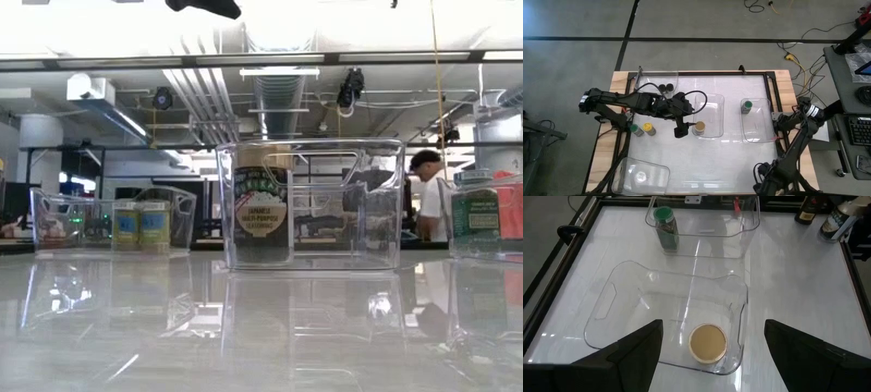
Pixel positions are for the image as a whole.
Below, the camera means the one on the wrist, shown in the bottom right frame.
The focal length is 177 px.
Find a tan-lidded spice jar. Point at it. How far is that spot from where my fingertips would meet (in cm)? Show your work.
Where the fingertips would meet: pixel (714, 326), depth ≈ 11.0 cm
Tan-lidded spice jar: pixel (708, 342), depth ≈ 25.9 cm
Forward = object depth - fingertip depth = 25.9 - 11.0 = 14.9 cm
Right of the fingertips ≈ 0.4 cm
Down from the fingertips ≈ 5.0 cm
Total distance = √(forward² + right² + down²) = √(14.9² + 0.4² + 5.0²) = 15.7 cm
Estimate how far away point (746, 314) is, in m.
0.394
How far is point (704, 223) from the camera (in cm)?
53.2
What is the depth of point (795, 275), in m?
0.435
